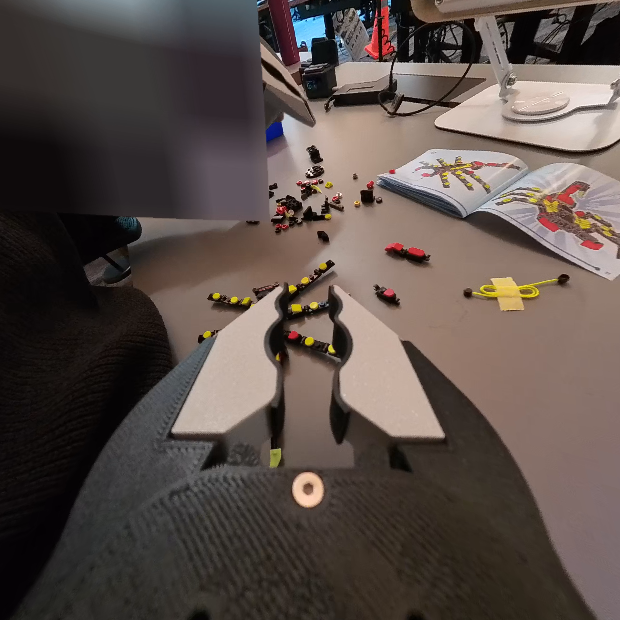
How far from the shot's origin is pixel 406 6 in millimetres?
1583

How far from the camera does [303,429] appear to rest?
0.623 feet

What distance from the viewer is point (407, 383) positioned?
0.077m

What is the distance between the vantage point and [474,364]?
0.615 ft

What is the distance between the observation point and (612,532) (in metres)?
0.125

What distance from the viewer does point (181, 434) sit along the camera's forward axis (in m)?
0.063

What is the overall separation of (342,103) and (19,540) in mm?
760

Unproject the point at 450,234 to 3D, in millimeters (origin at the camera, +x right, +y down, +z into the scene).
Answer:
(145, -78, 269)

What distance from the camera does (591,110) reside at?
12.81 inches

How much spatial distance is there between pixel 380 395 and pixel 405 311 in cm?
16.9

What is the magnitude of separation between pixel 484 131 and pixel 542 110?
0.217ft

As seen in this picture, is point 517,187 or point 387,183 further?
point 387,183

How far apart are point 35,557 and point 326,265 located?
28.7 cm

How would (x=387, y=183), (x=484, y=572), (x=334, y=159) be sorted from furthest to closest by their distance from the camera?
(x=334, y=159), (x=387, y=183), (x=484, y=572)

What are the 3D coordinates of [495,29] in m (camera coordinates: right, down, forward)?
(0.236, -0.357, 0.331)

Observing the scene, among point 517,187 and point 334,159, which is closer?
point 517,187

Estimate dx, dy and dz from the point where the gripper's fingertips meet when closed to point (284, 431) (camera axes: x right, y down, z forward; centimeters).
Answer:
(-1.9, 10.4, 4.0)

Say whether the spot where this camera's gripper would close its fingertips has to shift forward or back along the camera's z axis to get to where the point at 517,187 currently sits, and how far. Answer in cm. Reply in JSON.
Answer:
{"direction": "forward", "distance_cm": 10.7}

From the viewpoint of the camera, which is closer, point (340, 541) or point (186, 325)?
point (340, 541)

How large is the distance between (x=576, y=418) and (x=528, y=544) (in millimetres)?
162

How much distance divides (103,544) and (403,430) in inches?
2.47

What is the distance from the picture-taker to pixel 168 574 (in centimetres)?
4.0

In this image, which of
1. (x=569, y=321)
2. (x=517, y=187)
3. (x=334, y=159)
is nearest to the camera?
(x=569, y=321)

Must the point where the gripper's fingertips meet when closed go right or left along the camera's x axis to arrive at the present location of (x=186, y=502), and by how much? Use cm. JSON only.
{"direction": "left", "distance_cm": 2.3}

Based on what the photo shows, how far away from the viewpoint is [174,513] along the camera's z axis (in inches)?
1.83

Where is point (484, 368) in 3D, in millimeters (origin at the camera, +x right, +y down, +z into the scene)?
(123, 41, 184)

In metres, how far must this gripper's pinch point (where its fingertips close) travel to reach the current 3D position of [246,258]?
0.205
